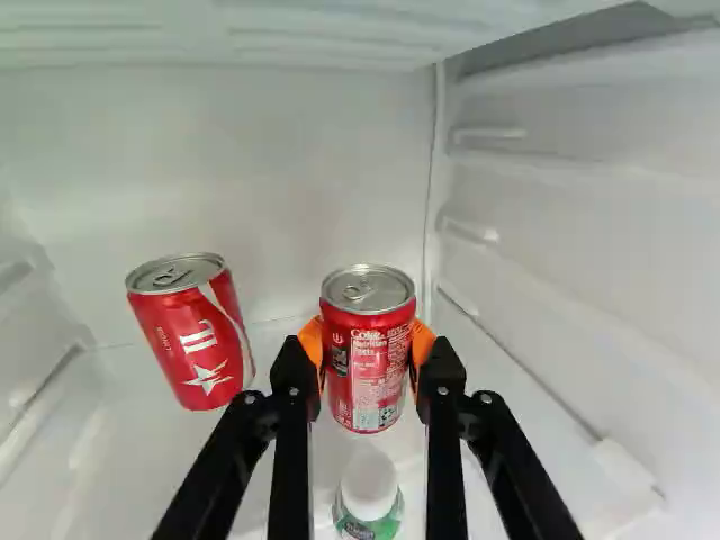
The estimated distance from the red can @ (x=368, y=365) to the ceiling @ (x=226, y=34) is 184 millimeters.
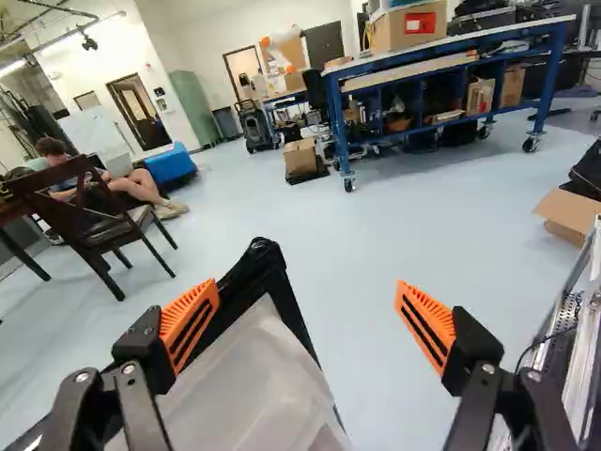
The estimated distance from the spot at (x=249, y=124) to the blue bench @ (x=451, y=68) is 3569 millimeters.
